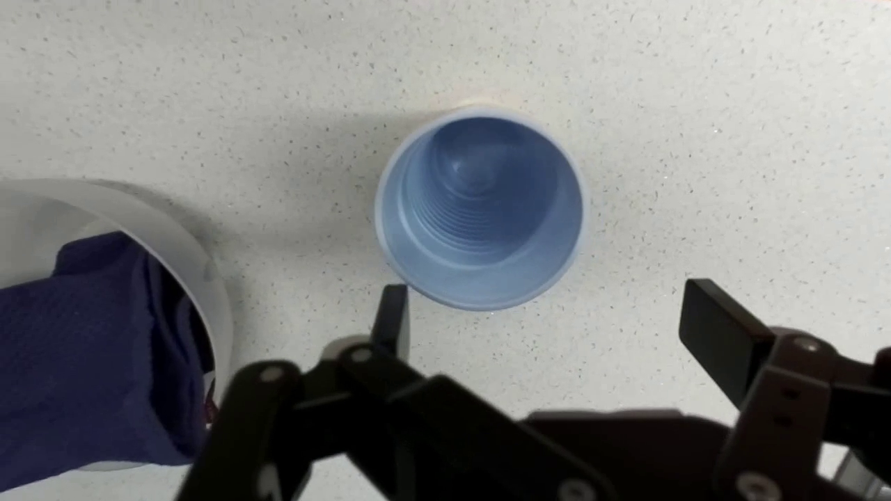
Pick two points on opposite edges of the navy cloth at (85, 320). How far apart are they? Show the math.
Physical size ≈ 15.0 cm
Endpoints: (74, 242), (105, 460)
Apparent size = √((105 − 74)² + (460 − 242)²) = 220 px
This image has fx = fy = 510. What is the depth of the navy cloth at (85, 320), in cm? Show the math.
Distance from the camera = focal length × physical size / apparent size = 510 × 15.0 / 220 = 34.8 cm
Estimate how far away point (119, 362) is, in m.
0.319
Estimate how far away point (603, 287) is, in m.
0.378
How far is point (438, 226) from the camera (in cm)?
28.6
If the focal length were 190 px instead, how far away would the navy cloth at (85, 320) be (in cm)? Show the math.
Distance from the camera = focal length × physical size / apparent size = 190 × 15.0 / 220 = 13.0 cm
